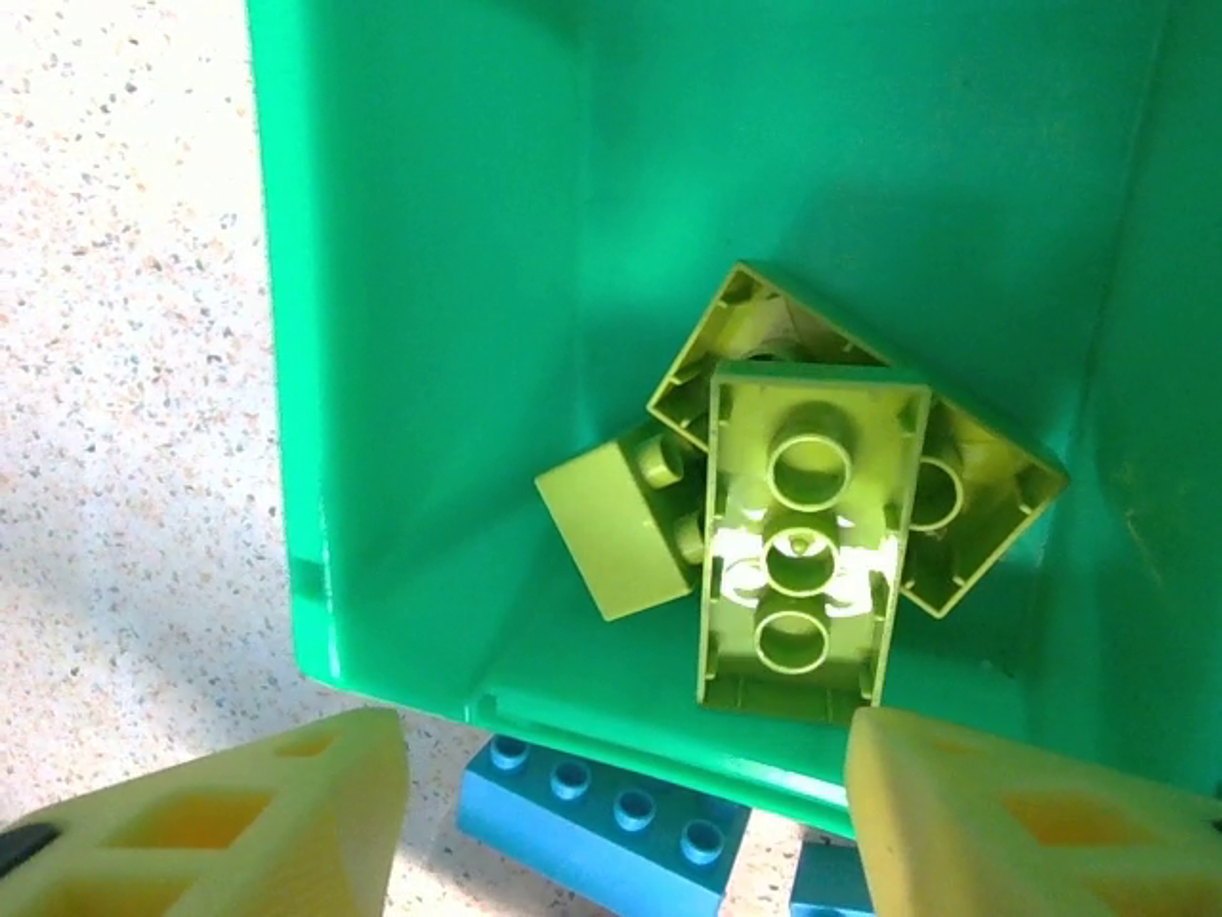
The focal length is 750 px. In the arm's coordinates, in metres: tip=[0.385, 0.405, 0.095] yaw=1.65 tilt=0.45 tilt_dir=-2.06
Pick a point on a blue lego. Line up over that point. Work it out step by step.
Blue lego: pixel (642, 845)
Spot straight below the gripper: (715, 614)
Offset right in the picture ~ -0.018 m
Offset up in the picture ~ -0.061 m
Picture right, in the arm's axes = (cos(yaw), sin(yaw)) = (cos(1.65), sin(1.65)) = (-0.079, 0.997)
Picture up, in the arm's axes = (-sin(yaw), cos(yaw)) = (-0.997, -0.079)
Move = offset right * picture right + offset up * picture up = -0.018 * (-0.079, 0.997) + (-0.061) * (-0.997, -0.079) = (0.062, -0.013) m
Goal = tip + move = (0.385, 0.405) + (0.062, -0.013) = (0.447, 0.392) m
Length of the move = sqrt(0.062**2 + (-0.013)**2) = 0.063 m
Lined up to begin with (within 0.02 m)? 0.063 >= 0.02, so no
